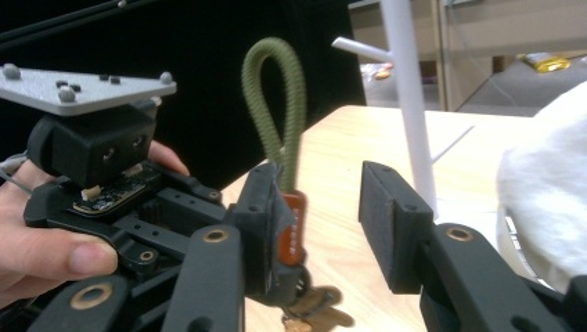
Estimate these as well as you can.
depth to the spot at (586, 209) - 17.6 cm
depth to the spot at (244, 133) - 117.7 cm
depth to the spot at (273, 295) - 13.7 cm
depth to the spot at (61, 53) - 76.2 cm
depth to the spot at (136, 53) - 88.8 cm
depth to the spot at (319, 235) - 37.3 cm
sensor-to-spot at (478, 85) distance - 192.0 cm
